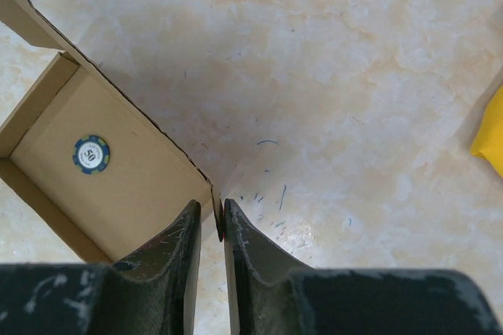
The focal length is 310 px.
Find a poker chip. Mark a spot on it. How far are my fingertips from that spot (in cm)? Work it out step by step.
Where the fingertips would meet: at (212, 207), depth ≈ 14.9 cm
Poker chip: at (91, 150), depth ≈ 31.9 cm
Forward = object depth - fingertip depth = 31.9 - 14.9 = 17.0 cm
Right of the fingertips ≈ -12.8 cm
Down from the fingertips ≈ -3.4 cm
Straight-line distance = √(forward² + right² + down²) = √(17.0² + (-12.8)² + (-3.4)²) = 21.5 cm
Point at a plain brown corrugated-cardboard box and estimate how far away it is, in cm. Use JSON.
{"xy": [106, 209], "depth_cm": 32.1}
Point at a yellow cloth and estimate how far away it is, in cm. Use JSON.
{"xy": [500, 143], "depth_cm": 24.2}
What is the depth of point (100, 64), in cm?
31.8
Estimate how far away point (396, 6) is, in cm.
28.3
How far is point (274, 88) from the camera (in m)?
0.30
